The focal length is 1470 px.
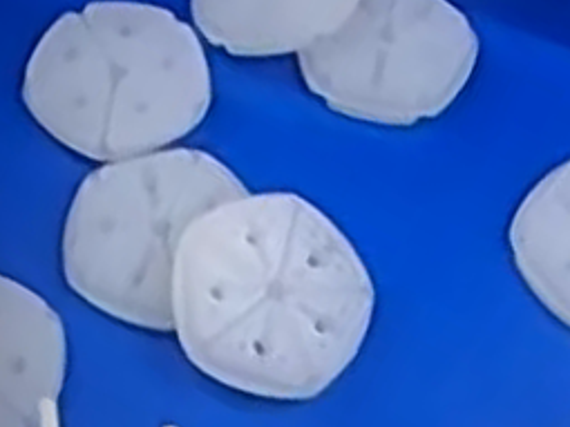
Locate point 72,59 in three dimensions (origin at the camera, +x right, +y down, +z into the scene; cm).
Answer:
(-4.5, -3.3, 31.1)

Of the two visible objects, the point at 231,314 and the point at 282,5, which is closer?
the point at 231,314

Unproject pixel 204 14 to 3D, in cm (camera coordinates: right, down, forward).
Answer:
(-1.8, -4.3, 32.1)

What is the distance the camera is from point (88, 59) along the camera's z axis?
0.312 meters

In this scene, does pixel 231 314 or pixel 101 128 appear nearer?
pixel 231 314

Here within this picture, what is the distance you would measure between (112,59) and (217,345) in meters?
0.073

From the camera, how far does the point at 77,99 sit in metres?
0.308

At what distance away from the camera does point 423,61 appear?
32.0cm

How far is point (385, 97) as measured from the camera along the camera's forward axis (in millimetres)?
315

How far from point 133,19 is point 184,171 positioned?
0.132ft

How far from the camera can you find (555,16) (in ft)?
1.134

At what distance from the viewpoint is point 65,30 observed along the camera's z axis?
1.033ft

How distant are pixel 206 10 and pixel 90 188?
0.170ft

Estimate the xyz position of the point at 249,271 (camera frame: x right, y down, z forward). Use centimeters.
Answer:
(-0.7, 1.1, 27.8)

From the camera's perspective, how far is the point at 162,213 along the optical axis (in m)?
0.293

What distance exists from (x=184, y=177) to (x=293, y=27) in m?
0.044

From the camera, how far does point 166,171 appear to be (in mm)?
298

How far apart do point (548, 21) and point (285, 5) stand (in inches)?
2.64

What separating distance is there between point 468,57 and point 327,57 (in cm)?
3.1

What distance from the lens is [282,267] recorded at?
11.06 inches

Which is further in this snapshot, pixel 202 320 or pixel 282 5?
pixel 282 5
